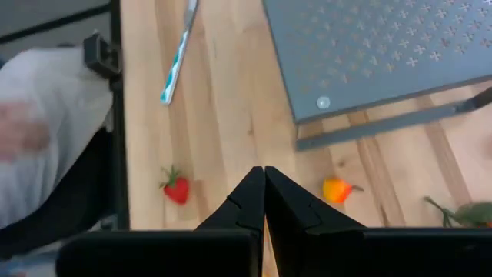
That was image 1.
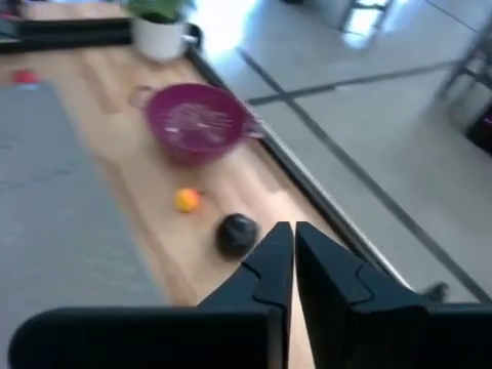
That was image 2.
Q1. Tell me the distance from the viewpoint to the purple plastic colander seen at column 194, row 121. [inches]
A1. 21.0 inches.

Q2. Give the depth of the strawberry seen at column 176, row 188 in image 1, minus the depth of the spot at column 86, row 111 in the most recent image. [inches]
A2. -9.6 inches.

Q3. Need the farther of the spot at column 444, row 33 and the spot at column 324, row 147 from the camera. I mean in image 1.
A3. The spot at column 324, row 147.

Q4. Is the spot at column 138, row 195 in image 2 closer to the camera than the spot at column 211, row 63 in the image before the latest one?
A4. Nope.

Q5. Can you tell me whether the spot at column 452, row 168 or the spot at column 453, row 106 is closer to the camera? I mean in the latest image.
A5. The spot at column 452, row 168.

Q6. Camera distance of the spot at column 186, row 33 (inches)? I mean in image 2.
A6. 28.3 inches.

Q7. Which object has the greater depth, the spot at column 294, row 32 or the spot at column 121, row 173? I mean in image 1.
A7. The spot at column 121, row 173.

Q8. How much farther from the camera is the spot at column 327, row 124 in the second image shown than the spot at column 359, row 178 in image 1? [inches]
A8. 72.9 inches.

